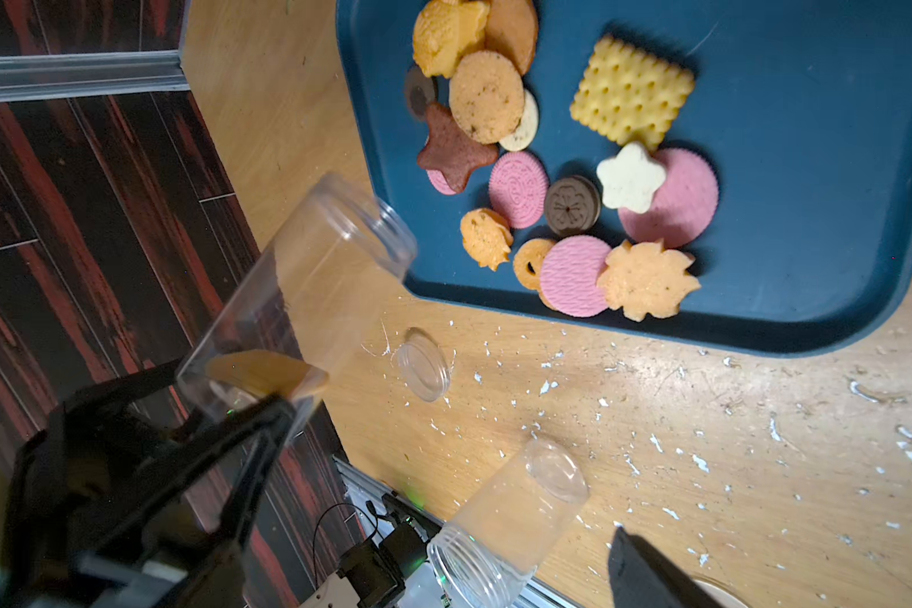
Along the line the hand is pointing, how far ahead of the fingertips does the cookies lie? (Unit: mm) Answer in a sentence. Moving straight along its axis, the tool tip reaches the level of the cookies after 190 mm.
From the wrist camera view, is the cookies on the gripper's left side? No
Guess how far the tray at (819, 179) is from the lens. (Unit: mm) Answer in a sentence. From where the picture was taken, the tray is about 144 mm away.
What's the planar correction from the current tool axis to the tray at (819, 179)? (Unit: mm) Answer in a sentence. The sideways and vertical offset from the gripper's axis to the tray at (819, 179) is 148 mm to the right and 74 mm up.
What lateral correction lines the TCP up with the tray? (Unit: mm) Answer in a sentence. The horizontal offset in the image from the tool tip to the tray is 148 mm to the right.
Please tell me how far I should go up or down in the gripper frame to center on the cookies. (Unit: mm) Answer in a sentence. In the eye-in-hand camera, the up/down gap between the gripper's aim and the cookies is 60 mm up.
